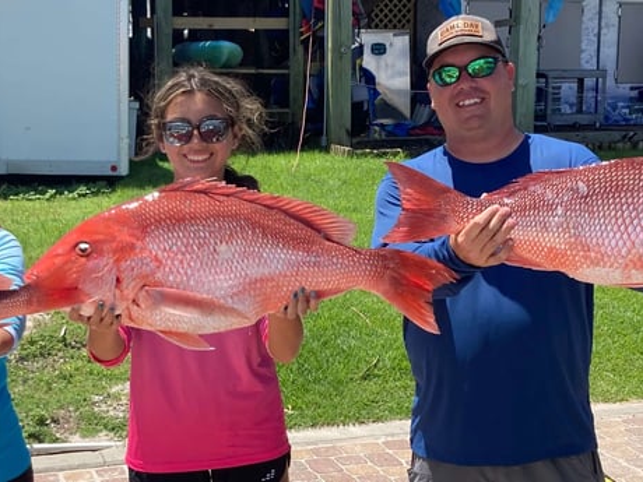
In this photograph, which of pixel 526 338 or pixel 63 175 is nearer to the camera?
pixel 526 338

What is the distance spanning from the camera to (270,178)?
10915 millimetres

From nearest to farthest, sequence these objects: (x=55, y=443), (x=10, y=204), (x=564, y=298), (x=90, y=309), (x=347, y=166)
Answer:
(x=90, y=309) → (x=564, y=298) → (x=55, y=443) → (x=10, y=204) → (x=347, y=166)

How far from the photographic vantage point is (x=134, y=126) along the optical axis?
12.5m

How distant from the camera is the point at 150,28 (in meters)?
14.8

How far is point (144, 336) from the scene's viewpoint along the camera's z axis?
2.89 metres

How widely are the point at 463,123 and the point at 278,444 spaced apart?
1.13m

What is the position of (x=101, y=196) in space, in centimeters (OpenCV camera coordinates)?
(-245, -50, 1045)

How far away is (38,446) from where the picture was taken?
5098 millimetres

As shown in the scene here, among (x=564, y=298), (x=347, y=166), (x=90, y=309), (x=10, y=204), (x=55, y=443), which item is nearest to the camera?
(x=90, y=309)

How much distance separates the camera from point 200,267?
2.39 meters

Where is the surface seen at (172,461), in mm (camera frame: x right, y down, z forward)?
(-448, 665, 2841)

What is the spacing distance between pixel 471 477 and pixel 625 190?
3.10 feet

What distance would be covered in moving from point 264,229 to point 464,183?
71cm

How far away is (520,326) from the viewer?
2.75 metres

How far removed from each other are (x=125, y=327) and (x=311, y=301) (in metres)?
0.71

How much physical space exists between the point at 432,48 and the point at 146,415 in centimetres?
144

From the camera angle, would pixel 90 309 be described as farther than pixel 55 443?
No

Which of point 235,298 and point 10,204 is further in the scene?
point 10,204

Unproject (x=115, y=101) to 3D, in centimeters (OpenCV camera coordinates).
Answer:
(-242, -164, 1106)

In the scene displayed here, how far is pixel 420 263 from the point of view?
2476 millimetres

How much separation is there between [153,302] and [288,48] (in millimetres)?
13178

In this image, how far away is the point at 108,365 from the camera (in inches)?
113
